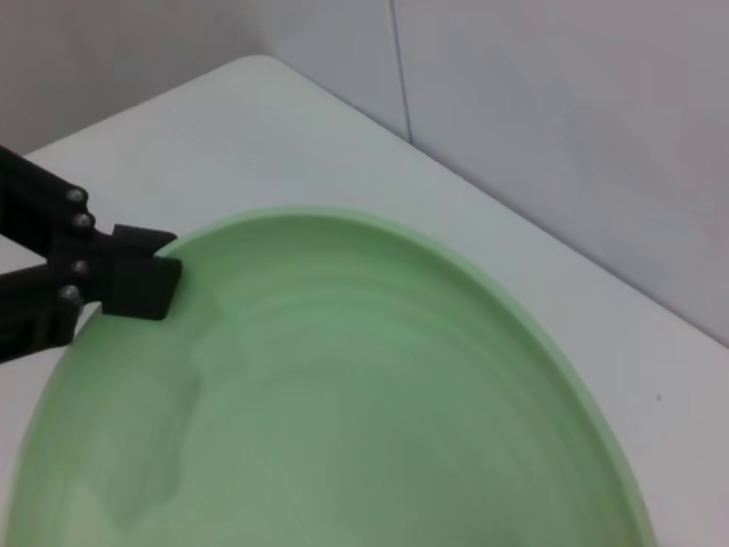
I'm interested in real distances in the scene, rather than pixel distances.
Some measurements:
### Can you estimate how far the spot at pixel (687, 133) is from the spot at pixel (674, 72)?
Looks like 3.1 cm.

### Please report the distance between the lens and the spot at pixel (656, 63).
Its depth is about 41.8 cm.

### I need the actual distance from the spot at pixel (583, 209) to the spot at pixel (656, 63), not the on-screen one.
12.2 cm

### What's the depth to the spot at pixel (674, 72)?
I'd estimate 41.3 cm.

